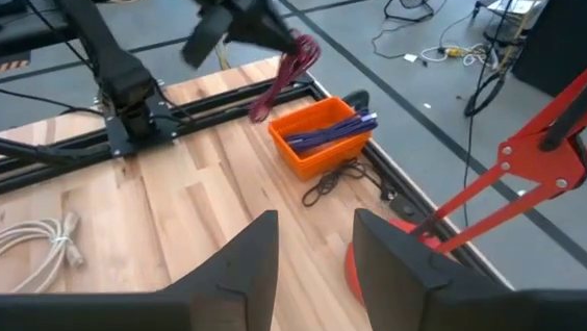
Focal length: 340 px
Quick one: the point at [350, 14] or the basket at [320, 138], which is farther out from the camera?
point at [350, 14]
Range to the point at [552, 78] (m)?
2.12
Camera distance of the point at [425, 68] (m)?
2.39
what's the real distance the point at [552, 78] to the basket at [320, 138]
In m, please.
2.25
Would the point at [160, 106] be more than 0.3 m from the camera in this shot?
yes
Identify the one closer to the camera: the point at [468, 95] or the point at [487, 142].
point at [487, 142]
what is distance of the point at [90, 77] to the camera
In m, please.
2.25
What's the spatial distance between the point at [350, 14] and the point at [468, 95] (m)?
1.33
